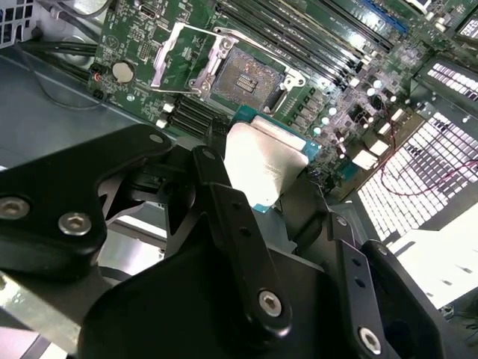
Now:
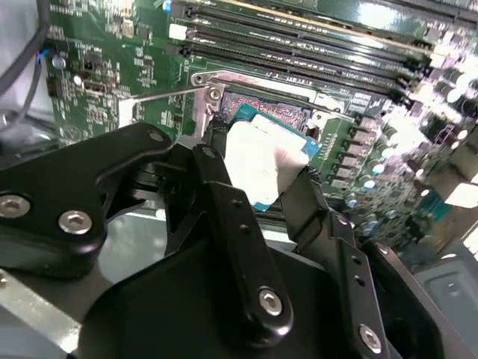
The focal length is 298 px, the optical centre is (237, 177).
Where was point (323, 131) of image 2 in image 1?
[289, 93]
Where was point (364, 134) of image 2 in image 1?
[313, 103]
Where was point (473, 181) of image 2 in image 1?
[371, 150]
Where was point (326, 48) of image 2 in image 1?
[304, 37]
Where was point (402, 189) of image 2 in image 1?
[329, 153]
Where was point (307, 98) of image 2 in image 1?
[284, 67]
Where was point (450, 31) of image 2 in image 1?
[376, 51]
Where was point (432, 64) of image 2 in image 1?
[362, 67]
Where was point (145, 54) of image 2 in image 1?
[188, 2]
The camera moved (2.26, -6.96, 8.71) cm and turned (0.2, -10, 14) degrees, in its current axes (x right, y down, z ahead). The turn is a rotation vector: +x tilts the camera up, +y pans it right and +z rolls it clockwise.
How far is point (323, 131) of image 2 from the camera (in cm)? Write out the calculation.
Match in image 1: (289, 93)
Lens distortion: small
With the camera's turn undone = (289, 93) rotated by (-0.2, 10, -14) degrees = (321, 74)
Shift in y = 74 - 131 = -57 px
Pixels from centre = 74 - 177 = -103 px
Depth = (focal length * move down - pixels from centre * move ahead) / shift = (298 * (-6.96) - (-103) * 8.71) / (-57) = (-2074.08 - (-897.13)) / (-57) = -1176.95 / (-57) = 20.6 cm
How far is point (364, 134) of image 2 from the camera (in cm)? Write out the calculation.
Match in image 1: (313, 103)
Lens distortion: small
With the camera's turn undone = (313, 103) rotated by (-0.2, 10, -14) degrees = (349, 76)
Shift in y = 76 - 134 = -58 px
Pixels from centre = 76 - 177 = -101 px
Depth = (focal length * move down - pixels from centre * move ahead) / shift = (298 * (-6.96) - (-101) * 8.71) / (-58) = (-2074.08 - (-879.71)) / (-58) = -1194.37 / (-58) = 20.6 cm
